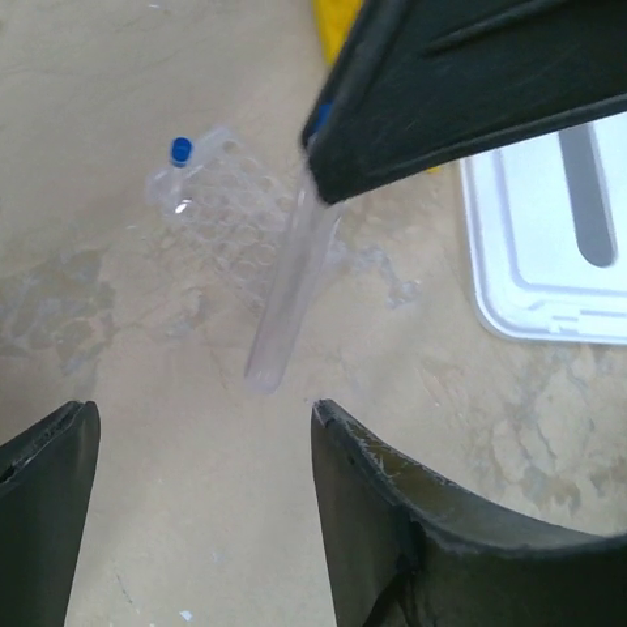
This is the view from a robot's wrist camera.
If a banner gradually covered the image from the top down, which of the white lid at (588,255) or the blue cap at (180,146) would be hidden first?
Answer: The blue cap.
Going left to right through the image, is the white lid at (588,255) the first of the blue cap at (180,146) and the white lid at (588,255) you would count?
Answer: No.
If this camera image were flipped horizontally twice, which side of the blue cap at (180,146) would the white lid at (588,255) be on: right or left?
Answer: Right.
